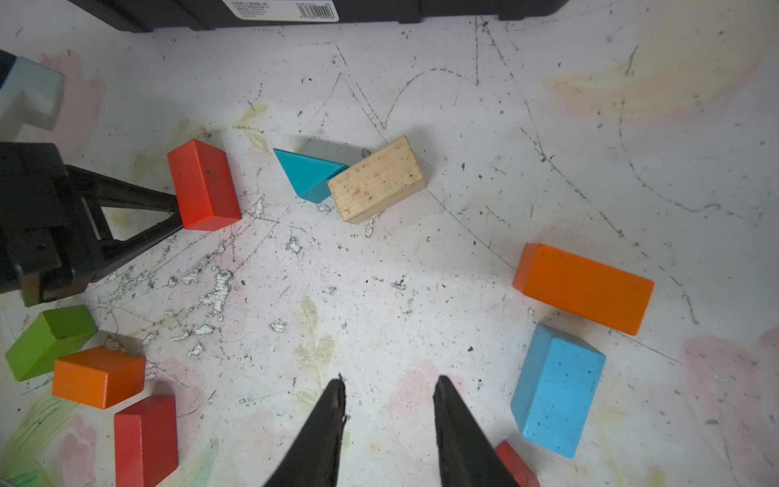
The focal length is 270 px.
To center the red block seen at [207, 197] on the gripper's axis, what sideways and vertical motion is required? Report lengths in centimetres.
left: 13.6 centimetres, up: 2.3 centimetres
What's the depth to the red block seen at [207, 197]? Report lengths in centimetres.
20.5 centimetres
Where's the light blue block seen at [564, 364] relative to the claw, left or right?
right
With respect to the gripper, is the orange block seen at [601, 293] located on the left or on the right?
right
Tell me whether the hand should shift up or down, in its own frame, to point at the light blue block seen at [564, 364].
down
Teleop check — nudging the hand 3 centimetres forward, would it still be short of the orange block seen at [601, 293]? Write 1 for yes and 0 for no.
1
